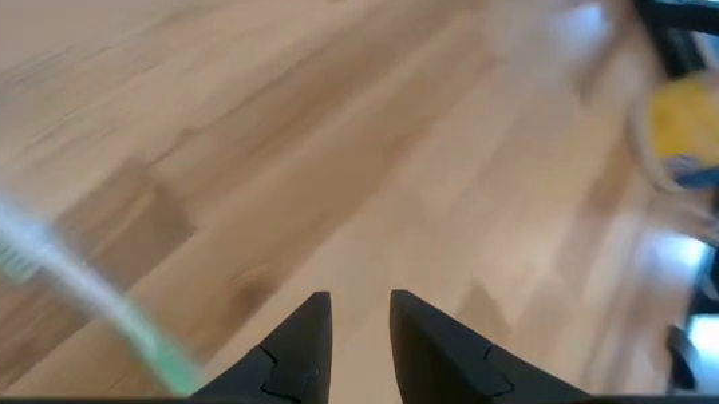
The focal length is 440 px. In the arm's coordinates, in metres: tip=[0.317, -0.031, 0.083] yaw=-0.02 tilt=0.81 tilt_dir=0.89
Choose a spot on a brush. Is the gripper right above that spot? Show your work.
Brush: pixel (70, 288)
Spot straight below the gripper: (233, 323)
Gap right in the image ≈ -0.061 m
Gap up in the image ≈ 0.011 m
Image right, in the arm's axes = (cos(yaw), sin(yaw)) = (cos(-0.02), sin(-0.02)) = (1.000, -0.020)
Image up, in the arm's axes = (-sin(yaw), cos(yaw)) = (0.020, 1.000)
Move = gap right × image right + gap up × image up = -0.061 × (1.000, -0.020) + 0.011 × (0.020, 1.000) = (-0.061, 0.012) m
Goal = tip + move = (0.317, -0.031) + (-0.061, 0.012) = (0.256, -0.019) m
Length of the move = √((-0.061)² + 0.012²) = 0.062 m
Lined up (within 0.02 m)? 0.062 ≥ 0.02, so no
